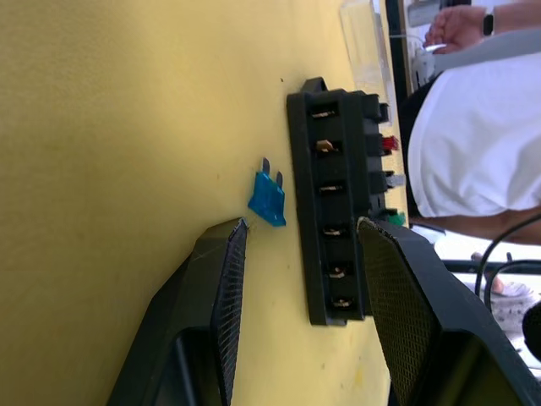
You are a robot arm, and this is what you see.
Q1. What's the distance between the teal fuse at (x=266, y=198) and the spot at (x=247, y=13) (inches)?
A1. 2.5 in

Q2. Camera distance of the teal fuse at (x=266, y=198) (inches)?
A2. 4.5 in

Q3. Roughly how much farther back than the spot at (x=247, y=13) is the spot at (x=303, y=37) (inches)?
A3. 1.8 in

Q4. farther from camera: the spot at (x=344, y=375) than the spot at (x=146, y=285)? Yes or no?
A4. Yes

